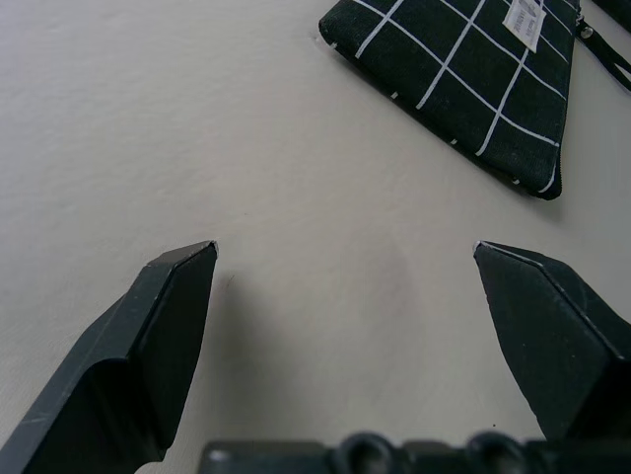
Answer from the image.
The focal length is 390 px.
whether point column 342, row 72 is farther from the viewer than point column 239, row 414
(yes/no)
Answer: yes
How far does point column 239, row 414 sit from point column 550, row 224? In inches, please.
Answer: 6.2
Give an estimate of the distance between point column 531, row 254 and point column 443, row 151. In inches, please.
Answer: 3.8
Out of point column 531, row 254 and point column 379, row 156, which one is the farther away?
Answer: point column 379, row 156
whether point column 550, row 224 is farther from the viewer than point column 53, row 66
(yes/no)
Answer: yes
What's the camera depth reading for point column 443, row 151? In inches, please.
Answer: 6.7
